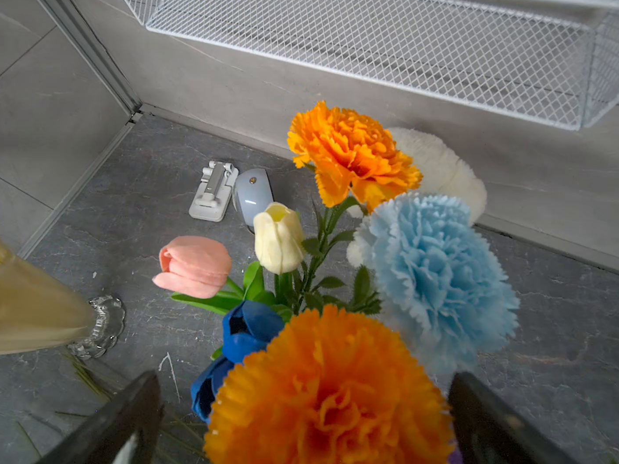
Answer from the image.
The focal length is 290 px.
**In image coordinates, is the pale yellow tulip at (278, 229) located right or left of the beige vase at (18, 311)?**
right

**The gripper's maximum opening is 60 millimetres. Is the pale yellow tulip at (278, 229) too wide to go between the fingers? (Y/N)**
N

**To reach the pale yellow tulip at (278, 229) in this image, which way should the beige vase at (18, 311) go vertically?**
up

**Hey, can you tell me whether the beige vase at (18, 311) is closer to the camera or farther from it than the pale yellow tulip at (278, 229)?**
farther

